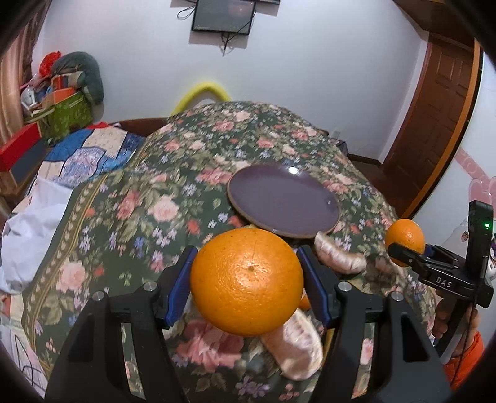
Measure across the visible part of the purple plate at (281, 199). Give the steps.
True size: about 19.2 cm
Edges: (230, 179), (337, 221)
Size in the image = sqrt((337 - 230)^2 + (221 - 179)^2) = 115 px
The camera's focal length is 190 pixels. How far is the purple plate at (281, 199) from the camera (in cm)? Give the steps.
Distance = focal length * true size / size in the image = 190 * 19.2 / 115 = 31.7 cm
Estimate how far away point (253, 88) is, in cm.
129.7
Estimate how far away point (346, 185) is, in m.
0.411
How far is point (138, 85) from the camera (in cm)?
107.1
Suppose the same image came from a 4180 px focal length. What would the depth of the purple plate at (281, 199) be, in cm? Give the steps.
Distance = focal length * true size / size in the image = 4180 * 19.2 / 115 = 697.9 cm
